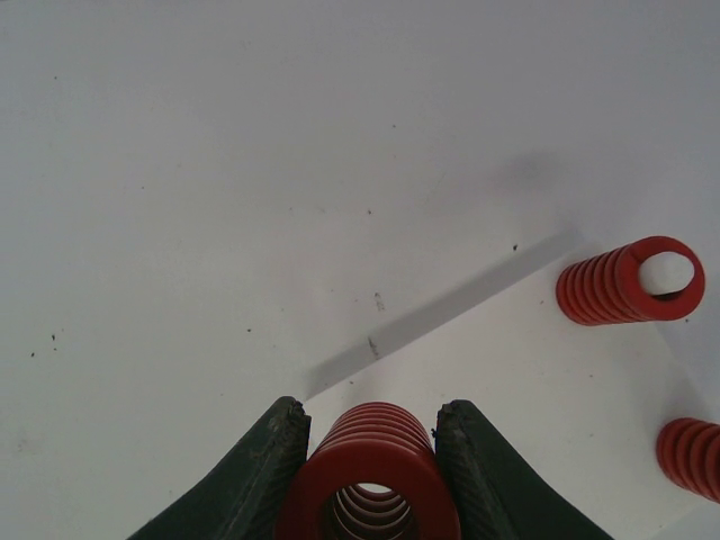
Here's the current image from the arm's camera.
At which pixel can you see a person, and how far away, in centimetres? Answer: Not in the image.
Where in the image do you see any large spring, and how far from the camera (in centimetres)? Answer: column 371, row 449, 6.7 centimetres
